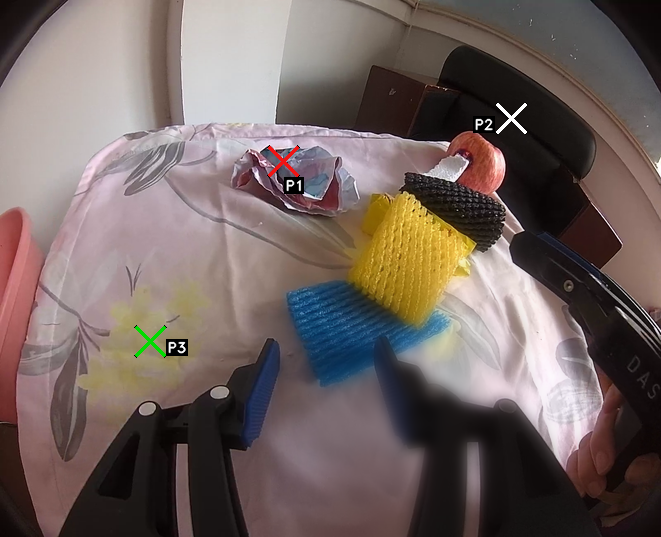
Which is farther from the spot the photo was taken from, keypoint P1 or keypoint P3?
Keypoint P1 is the farther one.
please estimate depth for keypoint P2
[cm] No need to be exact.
Roughly 69 cm.
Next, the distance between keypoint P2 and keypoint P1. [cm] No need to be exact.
Approximately 111 cm.
